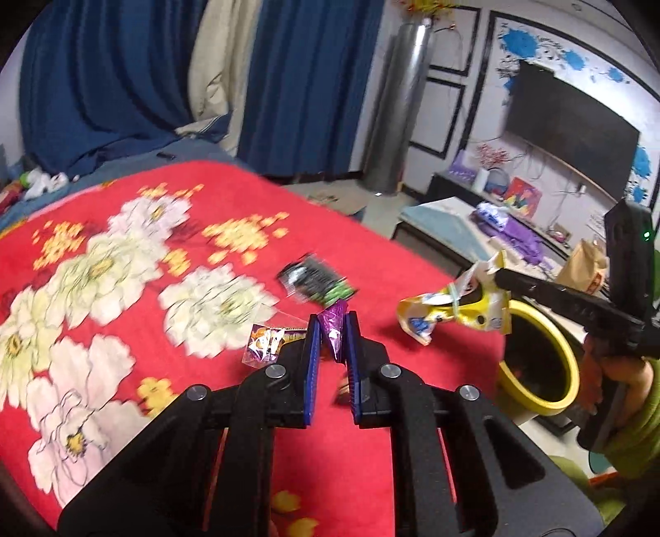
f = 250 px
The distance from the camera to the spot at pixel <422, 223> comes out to 0.904 metres.
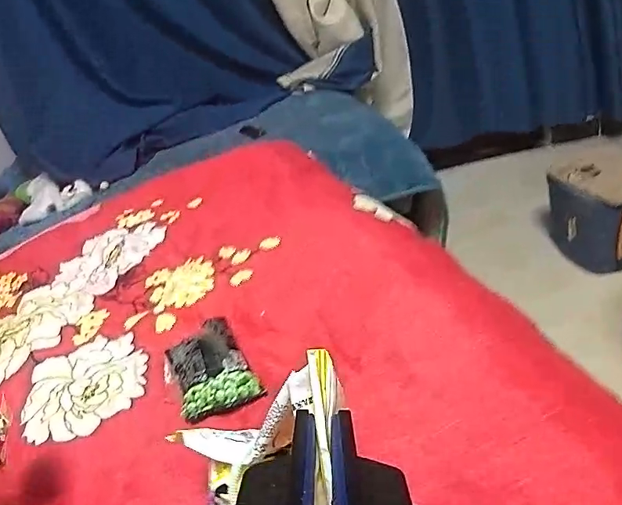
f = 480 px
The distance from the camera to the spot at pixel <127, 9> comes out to 1.504 metres.
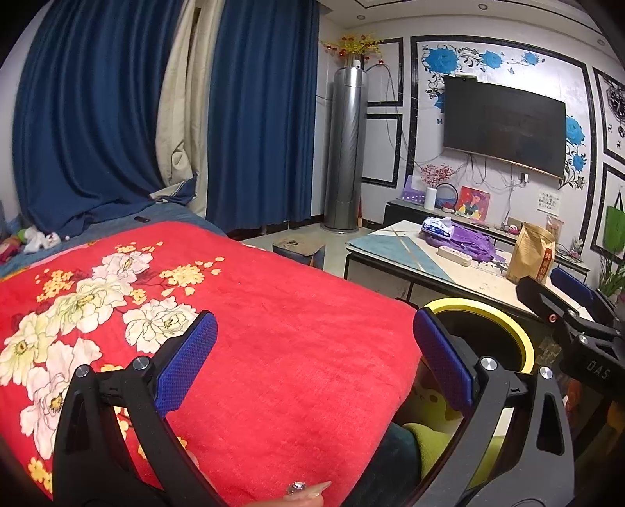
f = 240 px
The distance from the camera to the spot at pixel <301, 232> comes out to 2.492 metres.
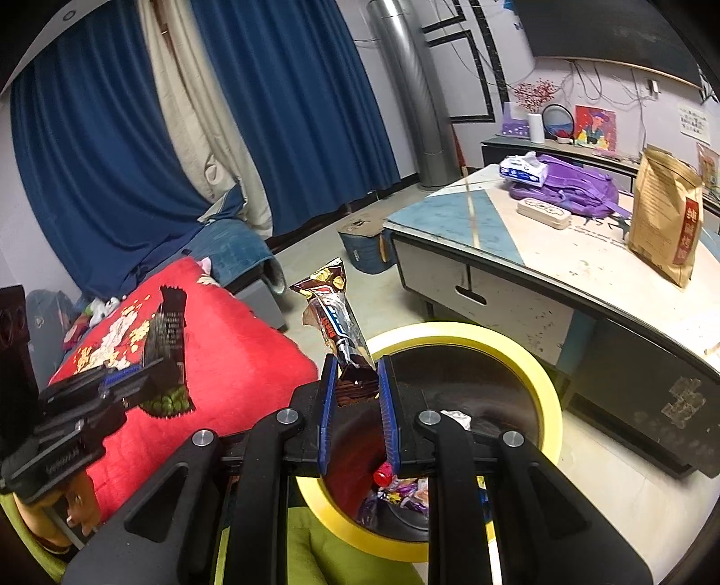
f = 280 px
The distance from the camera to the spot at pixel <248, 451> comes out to 0.061 metres.
